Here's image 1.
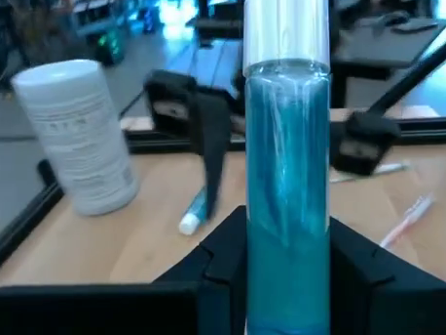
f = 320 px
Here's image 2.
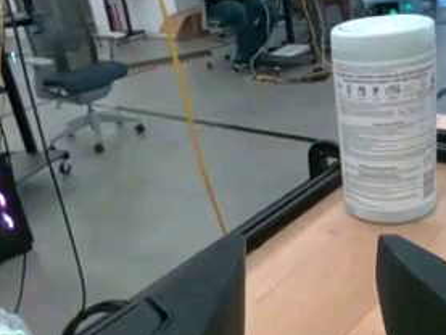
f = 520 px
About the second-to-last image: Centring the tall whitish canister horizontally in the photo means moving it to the right.
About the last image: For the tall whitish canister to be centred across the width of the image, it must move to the left.
